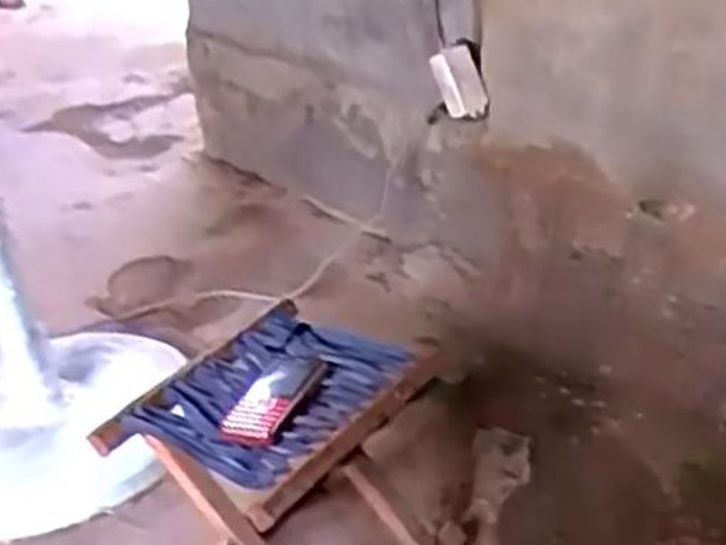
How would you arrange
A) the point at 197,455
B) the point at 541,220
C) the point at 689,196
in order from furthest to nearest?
the point at 541,220 > the point at 689,196 > the point at 197,455

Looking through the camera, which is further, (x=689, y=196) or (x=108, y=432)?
(x=689, y=196)

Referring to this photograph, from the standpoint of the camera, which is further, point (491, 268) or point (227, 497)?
point (491, 268)

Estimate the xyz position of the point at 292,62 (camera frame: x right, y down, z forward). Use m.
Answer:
(-0.113, -0.336, 1.686)

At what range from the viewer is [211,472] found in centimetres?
90.0

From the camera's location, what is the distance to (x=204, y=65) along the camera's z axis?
189.1 centimetres

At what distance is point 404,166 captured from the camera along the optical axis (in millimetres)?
1527

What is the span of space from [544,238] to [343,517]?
0.441 m

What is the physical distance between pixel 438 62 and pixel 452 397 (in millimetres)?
424

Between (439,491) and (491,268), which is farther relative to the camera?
(491,268)

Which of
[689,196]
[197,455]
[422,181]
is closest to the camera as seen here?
[197,455]

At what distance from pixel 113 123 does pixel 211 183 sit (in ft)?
1.316

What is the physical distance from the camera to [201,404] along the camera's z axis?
0.949 meters

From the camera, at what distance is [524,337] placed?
133.3 centimetres

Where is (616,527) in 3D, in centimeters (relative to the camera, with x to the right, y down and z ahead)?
(26.7, 26.8, 105.2)

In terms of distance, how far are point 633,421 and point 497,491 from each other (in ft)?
0.670

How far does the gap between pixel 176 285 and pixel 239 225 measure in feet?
0.664

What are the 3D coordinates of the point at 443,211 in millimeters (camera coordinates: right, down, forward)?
(119, -89, 1508)

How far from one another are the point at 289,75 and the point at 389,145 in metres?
0.270

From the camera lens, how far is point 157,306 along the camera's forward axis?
155.2 centimetres

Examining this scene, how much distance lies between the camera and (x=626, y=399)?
4.057ft

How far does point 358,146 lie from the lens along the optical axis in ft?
5.262

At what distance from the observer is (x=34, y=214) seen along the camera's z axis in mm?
1954
